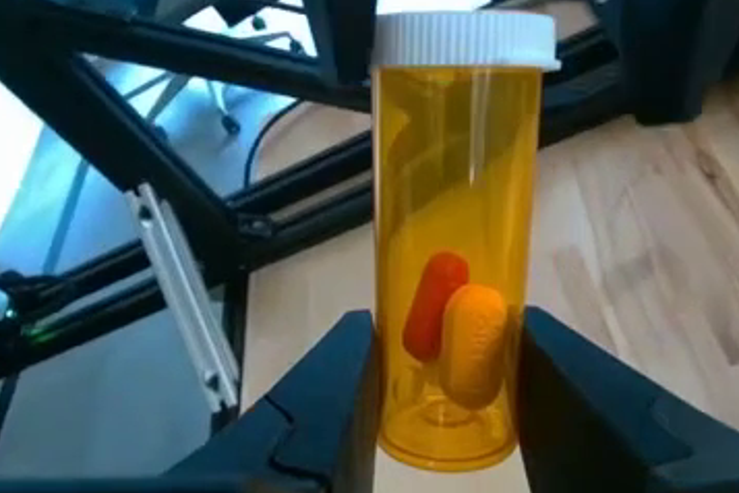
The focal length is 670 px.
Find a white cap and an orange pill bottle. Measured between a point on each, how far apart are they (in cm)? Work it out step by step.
White cap: pixel (423, 38), depth ≈ 8.9 cm
Orange pill bottle: pixel (460, 59), depth ≈ 8.8 cm
Offset in the image plane ≈ 0.6 cm
Depth offset = 8.9 - 8.8 = 0.1 cm
Total distance = sqrt(offset in the image plane^2 + depth offset^2) = sqrt(0.6^2 + 0.1^2) = 0.6 cm
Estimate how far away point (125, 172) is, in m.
0.427
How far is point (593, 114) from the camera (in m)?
0.423
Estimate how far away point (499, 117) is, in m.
0.091
